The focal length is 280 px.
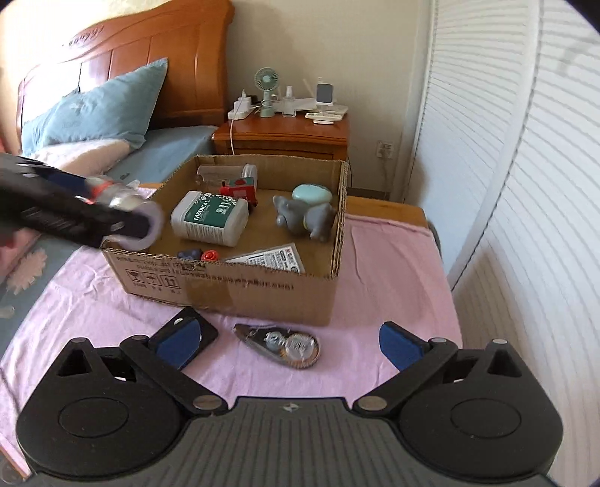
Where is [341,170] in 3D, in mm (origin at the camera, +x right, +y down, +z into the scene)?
(78, -132, 408)

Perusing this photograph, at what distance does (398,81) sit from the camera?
3.219 ft

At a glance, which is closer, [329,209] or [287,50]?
[329,209]

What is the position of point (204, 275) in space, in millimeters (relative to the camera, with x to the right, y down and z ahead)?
(-78, 16, 246)

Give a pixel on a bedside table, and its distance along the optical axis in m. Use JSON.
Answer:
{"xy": [281, 135], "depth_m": 0.865}

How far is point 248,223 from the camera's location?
1.253ft

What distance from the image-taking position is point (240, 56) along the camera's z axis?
0.986 meters

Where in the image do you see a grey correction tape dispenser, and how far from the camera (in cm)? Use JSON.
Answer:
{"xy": [279, 345], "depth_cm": 25.3}

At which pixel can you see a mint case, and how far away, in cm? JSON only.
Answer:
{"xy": [311, 194], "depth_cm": 39.5}

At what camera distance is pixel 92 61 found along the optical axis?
897 millimetres

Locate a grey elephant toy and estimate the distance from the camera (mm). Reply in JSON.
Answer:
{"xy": [303, 217], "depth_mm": 324}

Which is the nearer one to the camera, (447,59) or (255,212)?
(255,212)

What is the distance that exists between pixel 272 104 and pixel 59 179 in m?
0.999

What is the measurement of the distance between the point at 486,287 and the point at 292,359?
457 mm

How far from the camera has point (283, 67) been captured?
3.326ft

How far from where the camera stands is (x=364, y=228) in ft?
1.290

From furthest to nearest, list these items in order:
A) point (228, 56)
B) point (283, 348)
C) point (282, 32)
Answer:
point (228, 56)
point (282, 32)
point (283, 348)

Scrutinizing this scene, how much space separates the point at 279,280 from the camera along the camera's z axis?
234 millimetres

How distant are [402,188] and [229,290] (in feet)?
4.184

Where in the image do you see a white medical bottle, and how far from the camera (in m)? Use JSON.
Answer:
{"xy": [210, 217], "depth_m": 0.316}

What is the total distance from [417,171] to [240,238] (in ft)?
3.383

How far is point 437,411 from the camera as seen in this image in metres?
0.047
